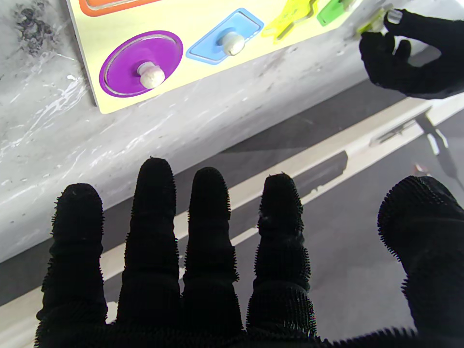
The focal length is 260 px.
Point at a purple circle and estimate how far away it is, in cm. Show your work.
Pixel: (156, 46)
Edges: (102, 89), (179, 38)
Span in the image = √((179 − 102)² + (89 − 38)²) = 92 px
Actual span ≈ 4.9 cm
Depth = focal length × actual span ÷ span in the image = 260 × 4.9 ÷ 92 = 13.8 cm
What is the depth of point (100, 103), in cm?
15.3
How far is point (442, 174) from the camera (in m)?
0.661
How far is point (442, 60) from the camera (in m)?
0.261
